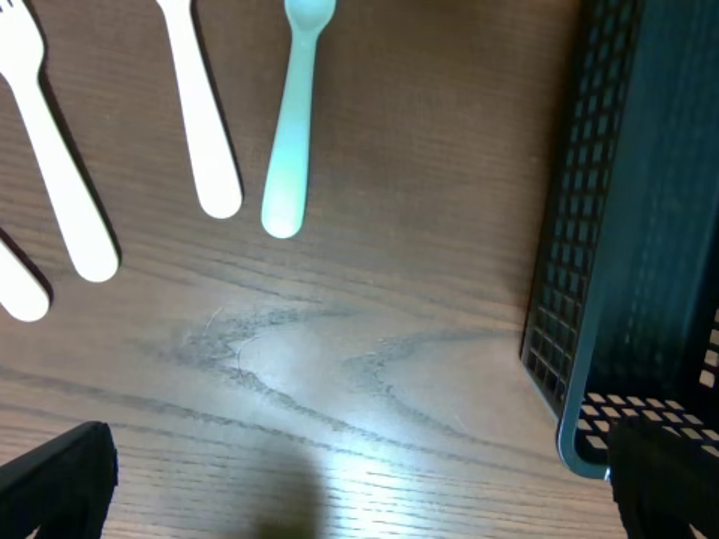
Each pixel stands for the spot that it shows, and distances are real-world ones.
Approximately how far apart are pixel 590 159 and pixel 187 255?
0.210 metres

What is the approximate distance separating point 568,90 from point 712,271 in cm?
13.6

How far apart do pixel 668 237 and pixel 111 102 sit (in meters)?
0.317

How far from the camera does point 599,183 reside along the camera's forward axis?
0.207 m

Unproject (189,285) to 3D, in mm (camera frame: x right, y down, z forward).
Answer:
(-93, 9, 270)

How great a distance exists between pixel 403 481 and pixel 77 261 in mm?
225

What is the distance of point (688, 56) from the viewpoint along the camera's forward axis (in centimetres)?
26.1

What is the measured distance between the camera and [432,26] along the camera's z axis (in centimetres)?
25.4

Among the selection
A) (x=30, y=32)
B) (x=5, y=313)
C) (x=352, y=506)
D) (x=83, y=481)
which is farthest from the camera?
(x=352, y=506)

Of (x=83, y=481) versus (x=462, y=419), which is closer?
(x=83, y=481)

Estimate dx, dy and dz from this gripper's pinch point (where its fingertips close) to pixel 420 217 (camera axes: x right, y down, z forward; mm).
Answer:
(31, -63, 175)

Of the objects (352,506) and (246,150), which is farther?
(352,506)

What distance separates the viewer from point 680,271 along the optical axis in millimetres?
281

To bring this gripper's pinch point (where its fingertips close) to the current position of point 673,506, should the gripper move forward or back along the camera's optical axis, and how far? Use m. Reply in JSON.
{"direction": "back", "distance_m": 0.020}

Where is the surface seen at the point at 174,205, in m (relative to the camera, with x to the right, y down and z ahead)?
(-0.099, -0.034, 0.263)

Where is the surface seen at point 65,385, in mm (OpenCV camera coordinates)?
(-165, 65, 276)

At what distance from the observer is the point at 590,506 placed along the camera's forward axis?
12.05 inches

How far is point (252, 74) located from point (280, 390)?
174 mm

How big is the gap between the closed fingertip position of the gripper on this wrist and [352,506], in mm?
231

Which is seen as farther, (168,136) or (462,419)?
(462,419)

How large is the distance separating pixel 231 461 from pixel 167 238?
135mm

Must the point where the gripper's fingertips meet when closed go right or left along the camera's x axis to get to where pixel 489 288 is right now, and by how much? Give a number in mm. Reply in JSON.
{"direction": "right", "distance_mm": 72}

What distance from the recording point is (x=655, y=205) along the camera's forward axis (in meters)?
0.274

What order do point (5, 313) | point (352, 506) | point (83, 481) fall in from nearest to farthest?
point (83, 481) < point (5, 313) < point (352, 506)

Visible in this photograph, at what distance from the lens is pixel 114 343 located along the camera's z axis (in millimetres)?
274

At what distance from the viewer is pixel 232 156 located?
0.260 metres

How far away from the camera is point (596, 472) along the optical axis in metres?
0.202
